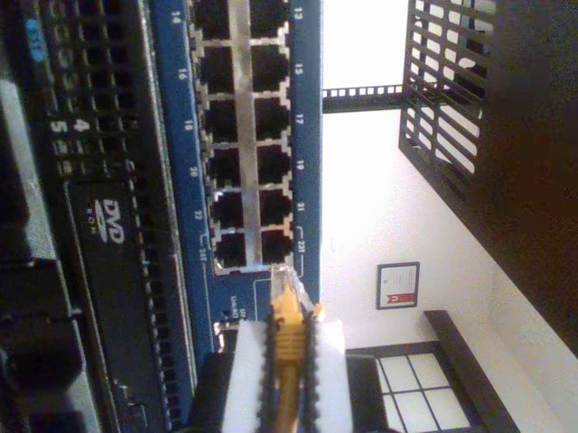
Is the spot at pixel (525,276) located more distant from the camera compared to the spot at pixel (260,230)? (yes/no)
Yes
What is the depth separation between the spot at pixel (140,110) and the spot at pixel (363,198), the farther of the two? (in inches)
112.8 inches
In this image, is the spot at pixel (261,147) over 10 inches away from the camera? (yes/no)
No
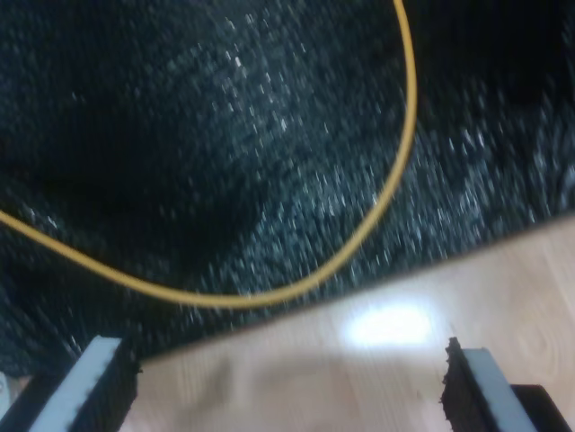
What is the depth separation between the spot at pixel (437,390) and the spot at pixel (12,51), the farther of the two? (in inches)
2.8 inches
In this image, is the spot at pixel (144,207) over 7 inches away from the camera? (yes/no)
Yes
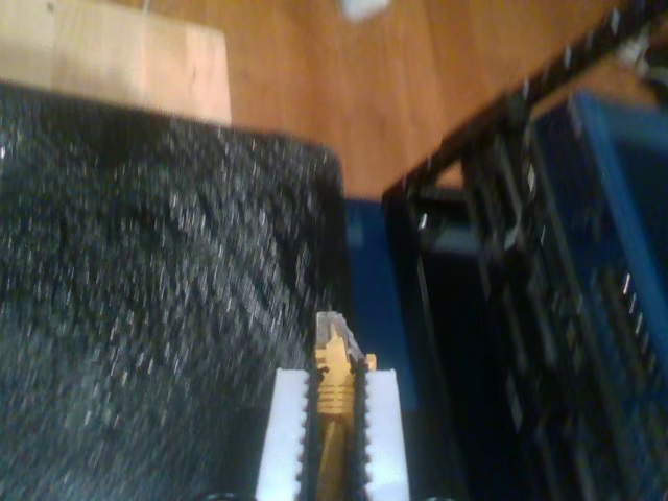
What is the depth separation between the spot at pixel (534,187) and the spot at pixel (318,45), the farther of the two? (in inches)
50.5 inches
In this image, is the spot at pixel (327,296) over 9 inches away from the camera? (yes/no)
Yes
